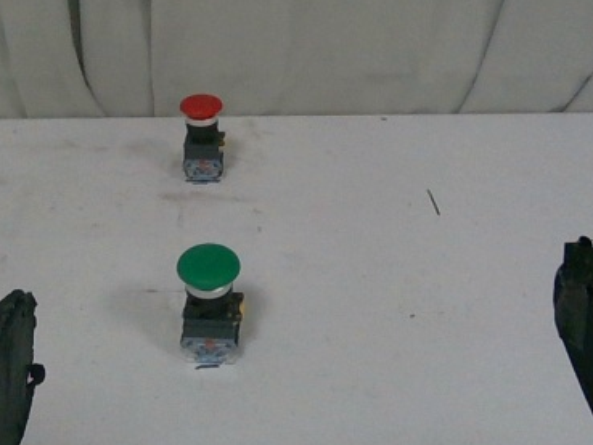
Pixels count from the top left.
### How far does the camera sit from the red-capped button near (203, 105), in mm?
576 millimeters

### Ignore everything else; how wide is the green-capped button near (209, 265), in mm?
36 millimeters

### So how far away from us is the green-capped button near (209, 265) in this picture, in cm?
38.7 centimeters

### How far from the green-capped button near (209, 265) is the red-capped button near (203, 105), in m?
0.219 meters

